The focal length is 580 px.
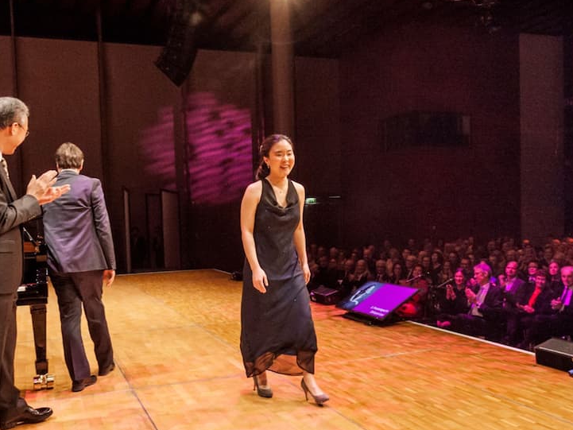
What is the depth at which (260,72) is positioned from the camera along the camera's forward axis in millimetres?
11099

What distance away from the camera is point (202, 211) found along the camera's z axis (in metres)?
11.0

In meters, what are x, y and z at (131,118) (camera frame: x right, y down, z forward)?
(-2.92, -1.80, 10.84)

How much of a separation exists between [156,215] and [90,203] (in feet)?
23.9

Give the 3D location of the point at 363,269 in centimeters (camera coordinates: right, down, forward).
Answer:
(94, 68, 723)

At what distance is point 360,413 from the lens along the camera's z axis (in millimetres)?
3151

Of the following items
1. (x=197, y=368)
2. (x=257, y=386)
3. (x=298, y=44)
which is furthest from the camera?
(x=298, y=44)

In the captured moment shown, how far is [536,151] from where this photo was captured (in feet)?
35.4

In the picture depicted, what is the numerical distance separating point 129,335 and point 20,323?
58.0 inches

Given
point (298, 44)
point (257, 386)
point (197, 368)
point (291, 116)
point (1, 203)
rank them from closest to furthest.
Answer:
point (1, 203), point (257, 386), point (197, 368), point (291, 116), point (298, 44)

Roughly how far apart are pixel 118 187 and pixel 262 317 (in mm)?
7960

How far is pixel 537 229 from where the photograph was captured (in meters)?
10.8

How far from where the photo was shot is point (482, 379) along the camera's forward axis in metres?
3.80

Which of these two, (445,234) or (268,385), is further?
(445,234)

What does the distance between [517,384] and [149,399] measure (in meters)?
2.31

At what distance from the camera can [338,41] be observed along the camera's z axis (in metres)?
11.7

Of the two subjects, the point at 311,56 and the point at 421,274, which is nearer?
the point at 421,274

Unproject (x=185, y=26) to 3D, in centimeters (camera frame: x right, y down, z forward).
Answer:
(-152, -278, 872)

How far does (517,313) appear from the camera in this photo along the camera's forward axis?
489cm

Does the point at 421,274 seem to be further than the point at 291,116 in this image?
No

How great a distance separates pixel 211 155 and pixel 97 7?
3314 millimetres

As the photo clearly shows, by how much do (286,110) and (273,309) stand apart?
682 cm

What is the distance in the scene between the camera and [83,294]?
12.2ft
